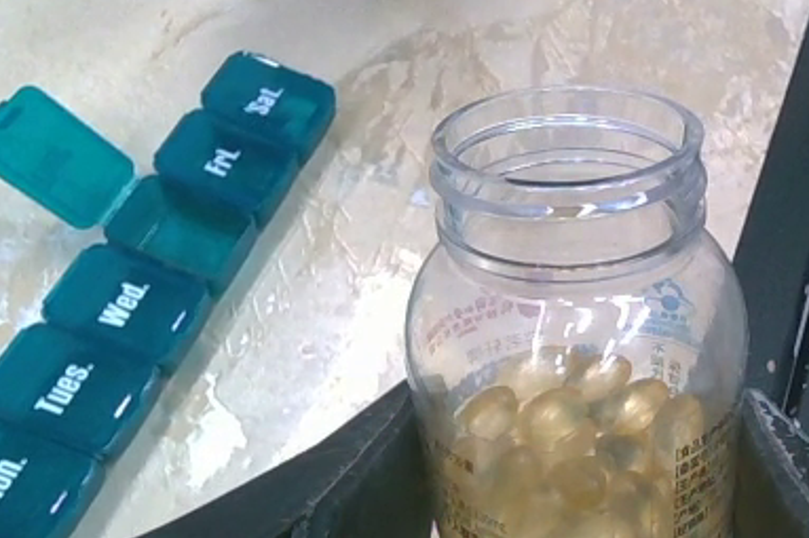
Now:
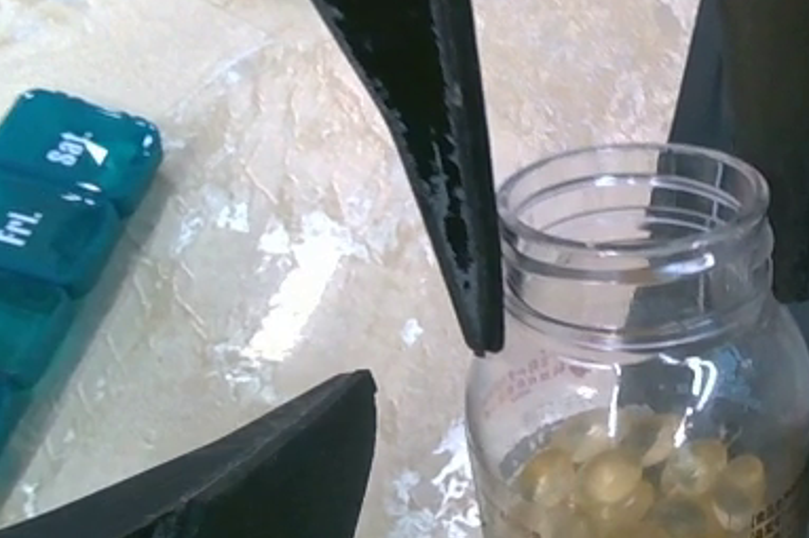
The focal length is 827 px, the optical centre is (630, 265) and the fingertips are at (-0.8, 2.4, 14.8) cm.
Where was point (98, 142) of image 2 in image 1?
[287, 98]
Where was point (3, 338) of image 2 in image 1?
[202, 250]
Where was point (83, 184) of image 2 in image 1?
[273, 132]
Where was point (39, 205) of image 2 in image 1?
[238, 145]
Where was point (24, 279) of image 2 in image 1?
[222, 204]
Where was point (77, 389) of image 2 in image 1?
[252, 302]
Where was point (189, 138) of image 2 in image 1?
[355, 103]
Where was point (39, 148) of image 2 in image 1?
[242, 99]
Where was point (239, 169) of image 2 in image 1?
[394, 133]
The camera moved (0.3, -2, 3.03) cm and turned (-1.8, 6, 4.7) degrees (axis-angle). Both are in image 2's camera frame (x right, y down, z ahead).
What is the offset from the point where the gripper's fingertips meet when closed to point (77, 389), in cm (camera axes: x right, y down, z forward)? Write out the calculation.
Same point in image 1: (252, 302)
Lens distortion: small
With the camera's turn undone = (252, 302) rotated by (1.8, -6, -4.7) degrees = (146, 314)
Disparity in y = 314 - 389 = -75 px
Pixels from centre = 314 - 265 = 49 px
Depth = (focal length * move down - pixels from centre * move ahead) / disparity = (827 * (-2) - 49 * 3.03) / (-75) = (-1654 - 148.47) / (-75) = -1802.47 / (-75) = 24.0 cm
Right of the camera ≈ -16.3 cm
Down from the camera ≈ 3.6 cm
Offset = (right, down, depth) - fingertips = (-16.3, 3.6, 24.0) - (-0.8, 2.4, 14.8) = (-15.5, 1.2, 9.2) cm
Between the fingers? no
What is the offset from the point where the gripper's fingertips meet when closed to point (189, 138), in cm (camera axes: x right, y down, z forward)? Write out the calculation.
Same point in image 1: (355, 103)
Lens distortion: too large to triangulate
Depth by eye ≈ 27.8 cm
Right of the camera ≈ -15.0 cm
Down from the camera ≈ -4.4 cm
Offset = (right, down, depth) - fingertips = (-15.0, -4.4, 27.8) - (-0.8, 2.4, 14.8) = (-14.2, -6.8, 13.0) cm
Between the fingers? no
